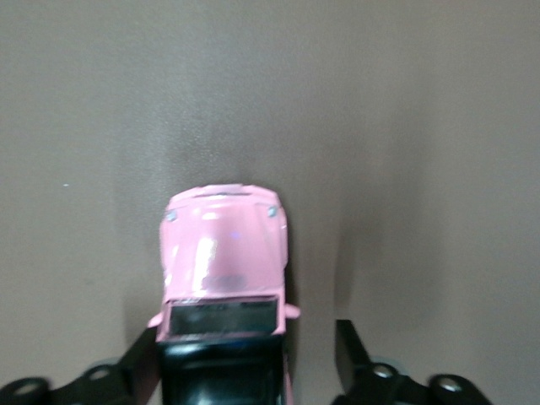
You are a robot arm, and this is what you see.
The point at (417, 111) lies at roughly 6.0 inches from the camera.
The point at (98, 272) lies at roughly 6.0 inches from the camera.
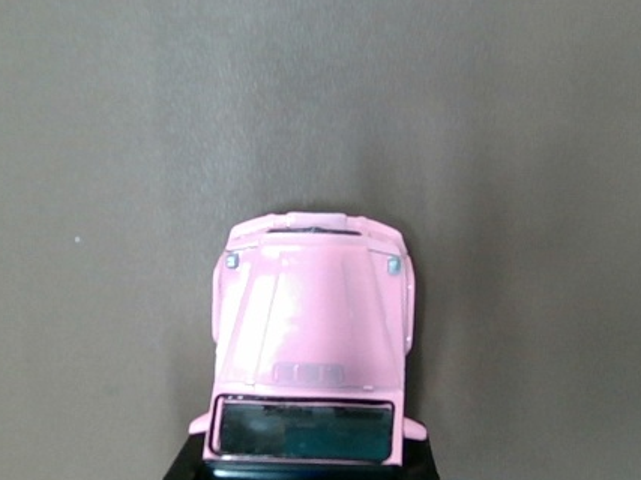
The point at (406, 212) lies at roughly 6.4 inches from the camera.
The point at (200, 407) lies at roughly 6.9 inches from the camera.
